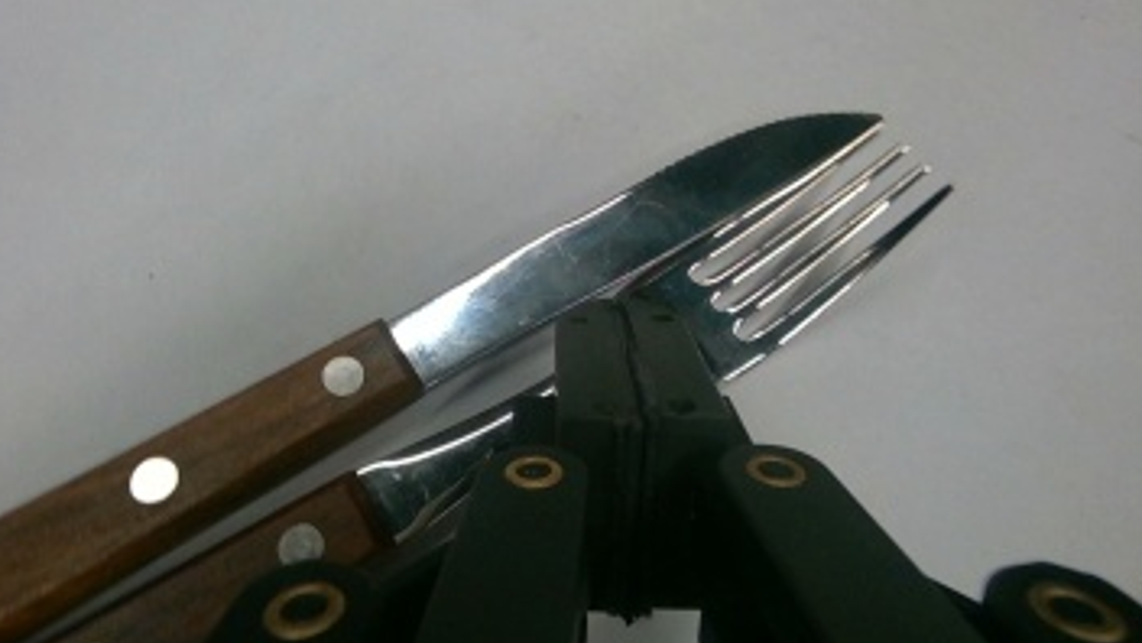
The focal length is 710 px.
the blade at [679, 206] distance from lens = 106 millimeters
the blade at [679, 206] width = 11 millimeters
